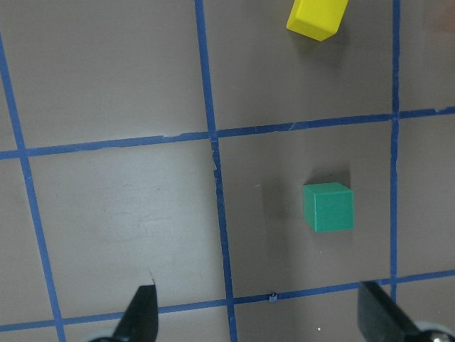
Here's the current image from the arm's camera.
Camera-to-green block @ <329, 201> range (meters)?
0.398
In this image, is the green block @ <329, 201> narrower than 0.03 m? (Y/N)
N
